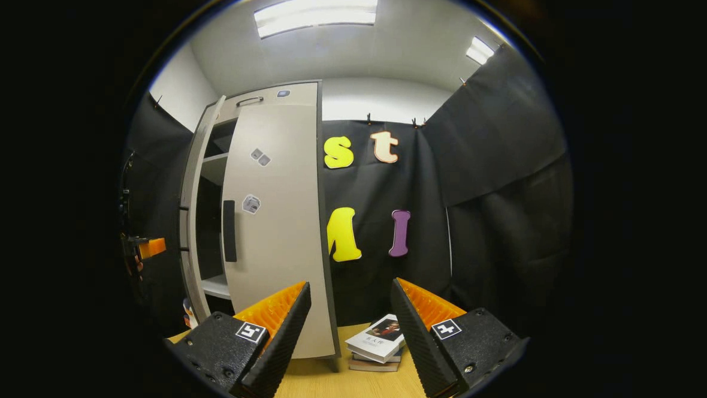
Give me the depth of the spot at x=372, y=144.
44.5 in or so.
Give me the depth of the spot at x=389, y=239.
41.0 in or so.
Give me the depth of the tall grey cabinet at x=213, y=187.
27.3 in or so.
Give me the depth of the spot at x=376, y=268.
39.2 in or so.
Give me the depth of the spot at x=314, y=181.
17.5 in or so.
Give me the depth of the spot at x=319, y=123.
19.7 in or so.
